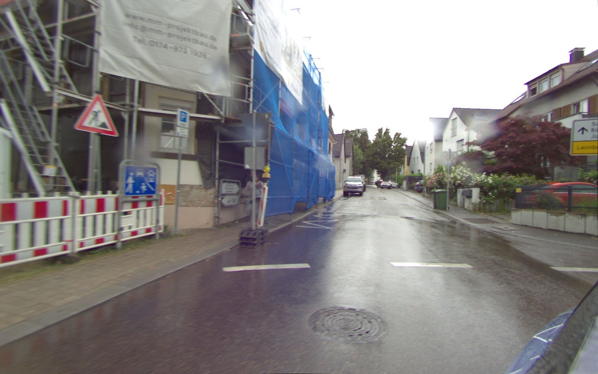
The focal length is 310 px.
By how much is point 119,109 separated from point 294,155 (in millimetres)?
5552

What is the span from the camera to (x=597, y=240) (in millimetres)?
8211

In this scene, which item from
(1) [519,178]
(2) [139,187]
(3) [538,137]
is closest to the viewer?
(2) [139,187]

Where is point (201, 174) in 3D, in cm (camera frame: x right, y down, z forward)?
(-265, -24, 880)

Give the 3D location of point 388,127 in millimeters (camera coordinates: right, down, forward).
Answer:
(20742, -11899, 68439)

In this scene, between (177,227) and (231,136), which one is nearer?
(177,227)

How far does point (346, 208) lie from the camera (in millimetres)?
15404

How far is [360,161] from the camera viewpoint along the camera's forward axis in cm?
7348

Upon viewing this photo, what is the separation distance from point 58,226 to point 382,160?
195 ft

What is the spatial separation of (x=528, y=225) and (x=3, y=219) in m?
13.5

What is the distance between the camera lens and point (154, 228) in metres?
6.90

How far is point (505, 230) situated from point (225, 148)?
9280 mm

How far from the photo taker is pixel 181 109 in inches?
293

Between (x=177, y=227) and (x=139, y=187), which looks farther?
(x=177, y=227)

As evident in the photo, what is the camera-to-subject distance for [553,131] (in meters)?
16.1

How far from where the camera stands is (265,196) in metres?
8.35

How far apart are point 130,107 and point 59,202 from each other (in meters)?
3.24

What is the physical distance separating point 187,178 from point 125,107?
2329 mm

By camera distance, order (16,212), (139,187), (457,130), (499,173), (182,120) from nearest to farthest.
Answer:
(16,212)
(139,187)
(182,120)
(499,173)
(457,130)

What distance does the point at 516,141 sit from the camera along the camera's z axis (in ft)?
60.5

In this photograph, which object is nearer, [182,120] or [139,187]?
[139,187]

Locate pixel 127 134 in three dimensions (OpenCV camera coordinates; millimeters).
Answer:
(-3989, -1130, 7367)

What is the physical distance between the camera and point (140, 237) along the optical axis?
6.89 metres
